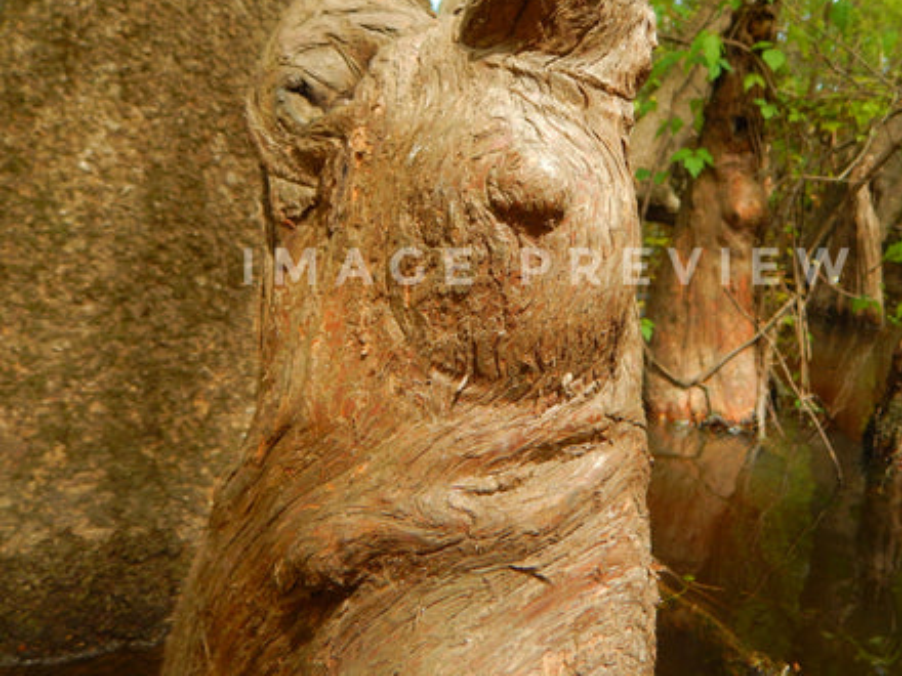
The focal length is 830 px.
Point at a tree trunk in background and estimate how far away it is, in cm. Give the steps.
Location: (716, 232)
Endpoints: (691, 420), (749, 7)
Size in pixels = sqrt((749 - 691)^2 + (420 - 7)^2) = 417 px
Real size: about 130.0 cm
Depth = focal length * real size / size in pixels = 830 * 130.0 / 417 = 258.8 cm
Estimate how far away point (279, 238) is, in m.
1.108
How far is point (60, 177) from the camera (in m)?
1.332
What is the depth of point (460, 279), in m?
1.000
